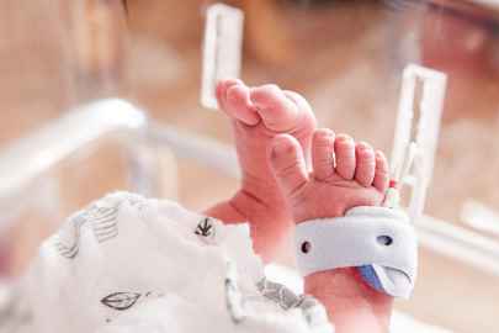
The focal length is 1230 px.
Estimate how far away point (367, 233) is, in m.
0.421
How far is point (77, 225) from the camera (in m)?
0.452
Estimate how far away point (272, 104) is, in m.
0.439
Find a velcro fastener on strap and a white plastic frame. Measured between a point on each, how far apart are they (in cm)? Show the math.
Velcro fastener on strap: at (361, 246), depth ≈ 42.1 cm
White plastic frame: at (426, 133), depth ≈ 46.1 cm
Offset in the image plane ≈ 4.8 cm
Depth offset = 46.1 - 42.1 = 4.0 cm
Distance = √(offset in the image plane² + depth offset²) = √(4.8² + 4.0²) = 6.2 cm
